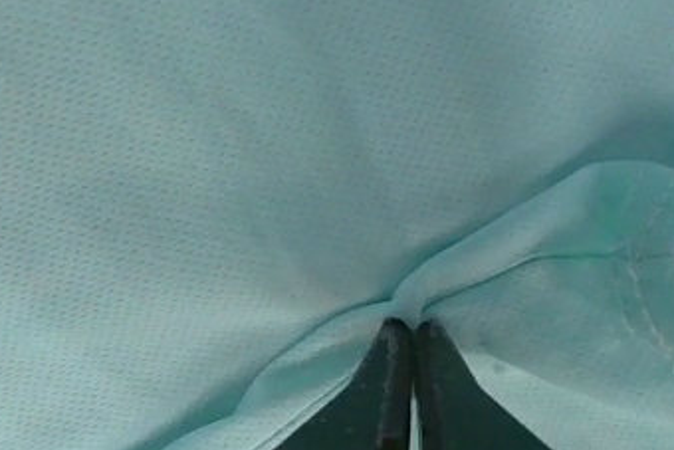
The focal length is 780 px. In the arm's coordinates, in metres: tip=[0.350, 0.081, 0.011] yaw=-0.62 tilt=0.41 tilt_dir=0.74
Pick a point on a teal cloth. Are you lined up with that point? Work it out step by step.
Teal cloth: at (197, 66)
Where the gripper would land: (412, 342)
Offset right in the image ~ -0.033 m
Offset up in the image ~ 0.055 m
Image right, in the arm's axes = (cos(yaw), sin(yaw)) = (cos(-0.62), sin(-0.62)) = (0.814, -0.581)
Image up, in the arm's axes = (-sin(yaw), cos(yaw)) = (0.581, 0.814)
Move = offset right * image right + offset up * image up = -0.033 * (0.814, -0.581) + 0.055 * (0.581, 0.814) = (0.005, 0.064) m
Target = tip + move = (0.350, 0.081) + (0.005, 0.064) = (0.355, 0.145) m
Length of the move = sqrt(0.005**2 + 0.064**2) = 0.064 m
Lined up (within 0.02 m)? 0.064 >= 0.02, so no
